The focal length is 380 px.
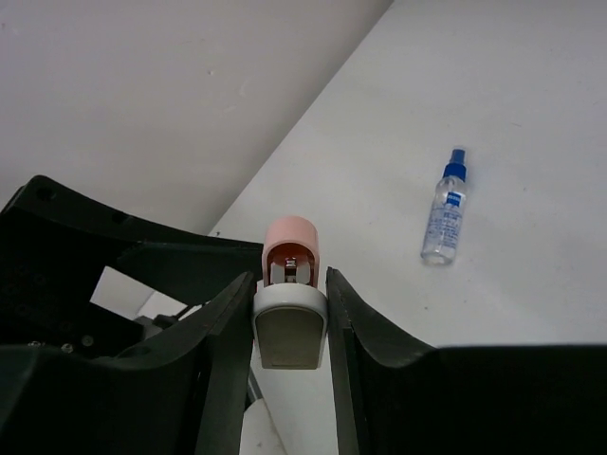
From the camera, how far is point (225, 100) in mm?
671

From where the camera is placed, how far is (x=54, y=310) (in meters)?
0.17

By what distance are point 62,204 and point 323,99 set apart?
0.58m

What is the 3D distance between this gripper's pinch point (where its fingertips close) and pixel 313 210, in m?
0.40

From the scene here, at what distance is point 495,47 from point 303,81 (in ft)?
1.17

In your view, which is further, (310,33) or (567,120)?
(310,33)

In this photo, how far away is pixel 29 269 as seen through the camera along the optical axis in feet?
0.54

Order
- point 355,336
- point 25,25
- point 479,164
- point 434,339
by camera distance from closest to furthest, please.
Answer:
1. point 355,336
2. point 434,339
3. point 479,164
4. point 25,25

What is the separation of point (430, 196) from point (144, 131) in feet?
1.61

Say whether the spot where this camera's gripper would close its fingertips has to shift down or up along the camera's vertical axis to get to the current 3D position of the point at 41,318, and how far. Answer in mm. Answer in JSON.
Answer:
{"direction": "down", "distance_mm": 20}

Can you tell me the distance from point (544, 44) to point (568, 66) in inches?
1.99

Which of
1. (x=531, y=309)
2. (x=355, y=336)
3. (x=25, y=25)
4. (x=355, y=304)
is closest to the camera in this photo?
(x=355, y=336)

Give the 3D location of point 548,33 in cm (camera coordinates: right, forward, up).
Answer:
(27.2, 41.4, 22.0)

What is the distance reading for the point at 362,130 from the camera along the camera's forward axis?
0.56 meters

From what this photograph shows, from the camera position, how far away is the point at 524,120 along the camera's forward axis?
15.12 inches

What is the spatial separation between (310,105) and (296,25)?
14.5 centimetres

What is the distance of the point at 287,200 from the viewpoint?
606 millimetres

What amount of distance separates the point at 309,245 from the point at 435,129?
1.249 feet

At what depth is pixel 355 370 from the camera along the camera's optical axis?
3.3 centimetres

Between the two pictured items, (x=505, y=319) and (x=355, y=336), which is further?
(x=505, y=319)

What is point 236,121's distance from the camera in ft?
2.29

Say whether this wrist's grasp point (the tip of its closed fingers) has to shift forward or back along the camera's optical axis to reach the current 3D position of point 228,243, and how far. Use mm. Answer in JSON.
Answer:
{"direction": "forward", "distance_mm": 31}

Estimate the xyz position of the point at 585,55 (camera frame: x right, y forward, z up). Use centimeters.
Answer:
(28.1, 37.1, 17.5)

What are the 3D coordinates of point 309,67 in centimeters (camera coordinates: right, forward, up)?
(0.8, 70.7, 30.7)

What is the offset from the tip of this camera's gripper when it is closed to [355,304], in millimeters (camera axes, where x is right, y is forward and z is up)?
(19, -43, -2)

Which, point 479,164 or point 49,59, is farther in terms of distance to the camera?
point 49,59

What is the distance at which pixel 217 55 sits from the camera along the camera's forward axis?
63.4 centimetres
